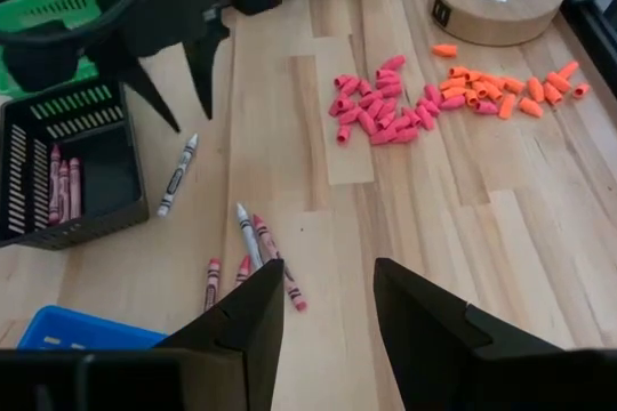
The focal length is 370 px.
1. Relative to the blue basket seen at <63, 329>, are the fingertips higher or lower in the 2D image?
Higher
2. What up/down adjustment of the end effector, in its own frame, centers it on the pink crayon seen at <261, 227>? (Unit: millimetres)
71 mm down
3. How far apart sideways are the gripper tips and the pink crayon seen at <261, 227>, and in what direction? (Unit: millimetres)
42 mm to the left
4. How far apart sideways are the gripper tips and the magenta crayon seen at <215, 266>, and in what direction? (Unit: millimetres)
77 mm to the left
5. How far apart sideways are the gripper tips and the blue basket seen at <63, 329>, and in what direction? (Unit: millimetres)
168 mm to the left
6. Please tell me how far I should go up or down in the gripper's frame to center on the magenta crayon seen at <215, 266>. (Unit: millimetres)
95 mm down
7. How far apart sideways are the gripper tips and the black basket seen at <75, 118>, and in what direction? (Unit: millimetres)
232 mm to the left
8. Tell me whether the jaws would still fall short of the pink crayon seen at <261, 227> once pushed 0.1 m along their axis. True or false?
True
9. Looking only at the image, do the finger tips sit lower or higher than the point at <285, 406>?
Higher
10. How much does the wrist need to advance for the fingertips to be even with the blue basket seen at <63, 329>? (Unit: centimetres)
10.7 cm
